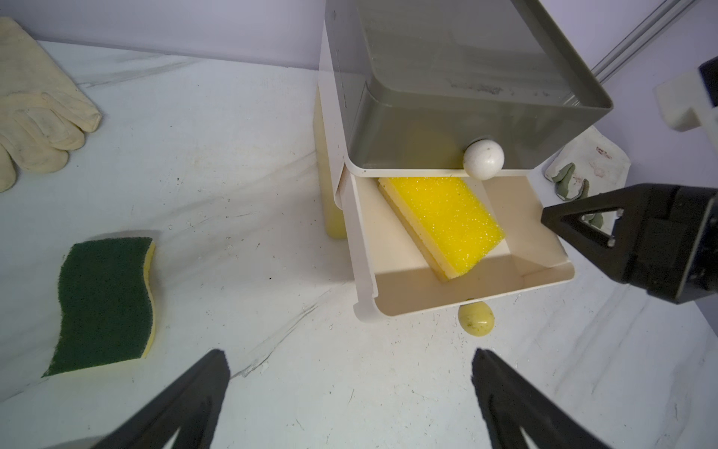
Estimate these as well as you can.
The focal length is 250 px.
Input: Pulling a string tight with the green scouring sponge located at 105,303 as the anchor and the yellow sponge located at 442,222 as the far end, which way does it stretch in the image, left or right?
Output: right
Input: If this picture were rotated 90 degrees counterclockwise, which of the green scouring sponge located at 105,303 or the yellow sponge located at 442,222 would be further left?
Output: the yellow sponge
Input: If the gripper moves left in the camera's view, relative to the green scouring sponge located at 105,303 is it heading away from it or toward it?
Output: toward it
